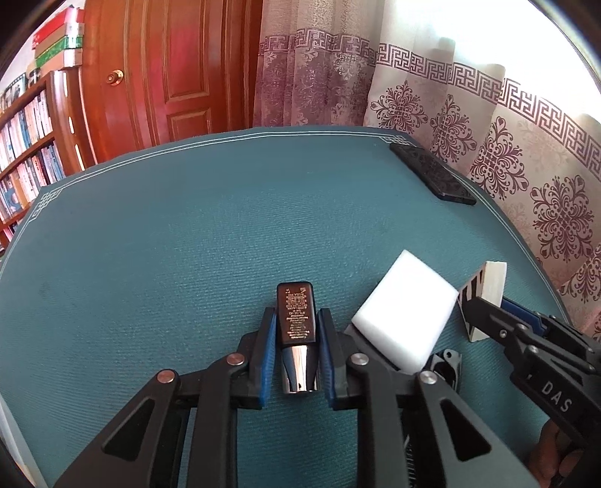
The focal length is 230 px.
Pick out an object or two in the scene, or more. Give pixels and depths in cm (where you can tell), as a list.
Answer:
- white foam block (406, 319): 10.2 cm
- wooden door (169, 68)
- teal tablecloth (188, 233): 16.8 cm
- dark brown cosmetic tube (296, 326): 10.8 cm

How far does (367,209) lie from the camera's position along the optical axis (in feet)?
0.670

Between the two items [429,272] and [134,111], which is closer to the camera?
[429,272]

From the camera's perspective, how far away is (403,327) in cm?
9.9

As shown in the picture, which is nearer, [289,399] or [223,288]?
[289,399]

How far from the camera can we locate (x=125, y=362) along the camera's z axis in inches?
3.82

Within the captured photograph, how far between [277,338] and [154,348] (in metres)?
0.073

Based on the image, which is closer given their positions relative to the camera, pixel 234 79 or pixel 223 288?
pixel 223 288

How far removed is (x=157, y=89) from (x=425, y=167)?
3.251ft

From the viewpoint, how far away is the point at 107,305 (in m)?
0.119

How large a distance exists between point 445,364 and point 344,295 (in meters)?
0.077

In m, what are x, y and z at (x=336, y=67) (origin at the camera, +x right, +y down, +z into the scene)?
(0.085, -0.401, 0.360)

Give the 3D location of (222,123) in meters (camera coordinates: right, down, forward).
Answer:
(-0.319, -0.579, 0.848)

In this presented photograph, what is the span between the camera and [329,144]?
31.1 cm

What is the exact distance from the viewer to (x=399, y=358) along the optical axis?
0.308 feet

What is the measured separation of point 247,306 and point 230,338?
22 millimetres

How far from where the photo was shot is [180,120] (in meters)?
0.762

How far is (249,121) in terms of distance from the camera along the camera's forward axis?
0.880m
